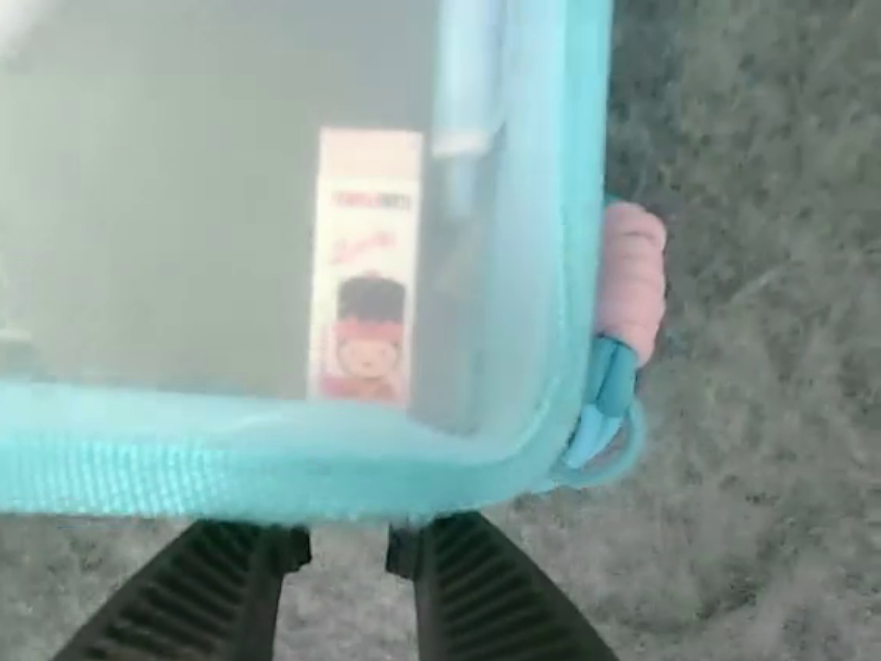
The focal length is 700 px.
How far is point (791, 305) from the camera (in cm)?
19.0
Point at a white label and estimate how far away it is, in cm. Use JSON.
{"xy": [369, 167], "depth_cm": 16.5}
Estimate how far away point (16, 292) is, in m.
0.175
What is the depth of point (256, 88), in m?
0.162
